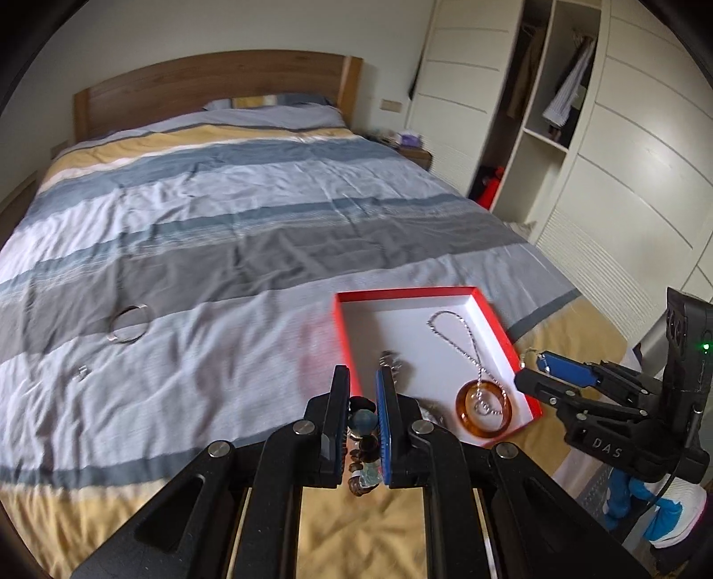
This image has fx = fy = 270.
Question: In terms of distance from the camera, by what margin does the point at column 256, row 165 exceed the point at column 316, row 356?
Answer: 0.410 m

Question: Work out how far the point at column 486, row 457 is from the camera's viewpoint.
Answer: 0.063 m

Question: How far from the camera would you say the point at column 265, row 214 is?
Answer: 0.505 m

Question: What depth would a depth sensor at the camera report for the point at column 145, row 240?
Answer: 0.383 m

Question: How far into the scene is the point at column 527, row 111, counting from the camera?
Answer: 1.002 m

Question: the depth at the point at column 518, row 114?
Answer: 1.078 m

